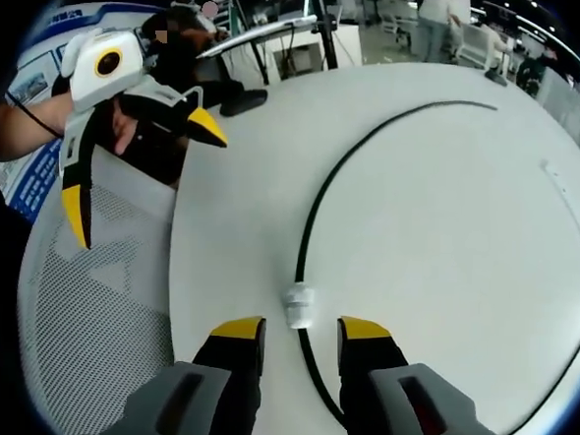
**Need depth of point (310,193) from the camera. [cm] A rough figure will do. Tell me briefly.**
It's about 20 cm away.

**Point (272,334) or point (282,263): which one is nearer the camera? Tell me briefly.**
Point (272,334) is nearer.

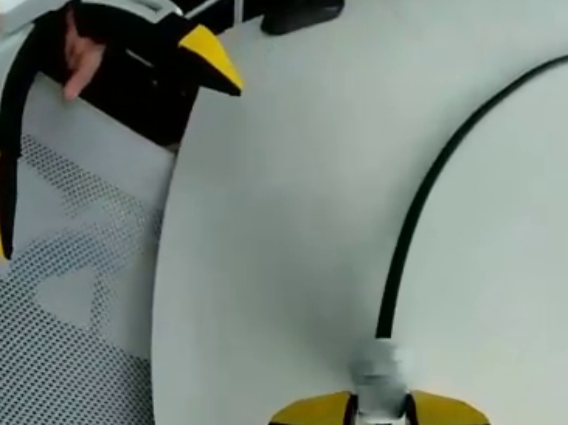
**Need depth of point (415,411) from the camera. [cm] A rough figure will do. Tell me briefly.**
It's about 8 cm away.

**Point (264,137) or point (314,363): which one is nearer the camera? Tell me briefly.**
Point (314,363) is nearer.

